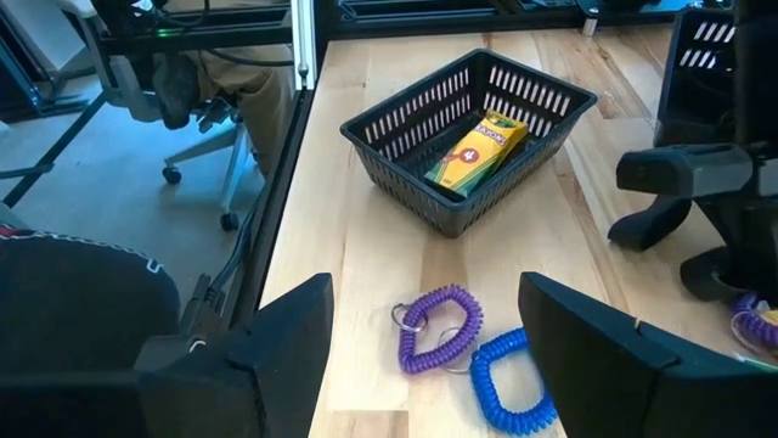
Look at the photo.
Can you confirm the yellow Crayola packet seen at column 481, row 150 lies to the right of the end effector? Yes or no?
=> yes
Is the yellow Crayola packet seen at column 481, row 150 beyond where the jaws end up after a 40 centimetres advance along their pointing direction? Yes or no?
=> no
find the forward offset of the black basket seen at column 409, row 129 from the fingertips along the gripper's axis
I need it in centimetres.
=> ~22.6 centimetres
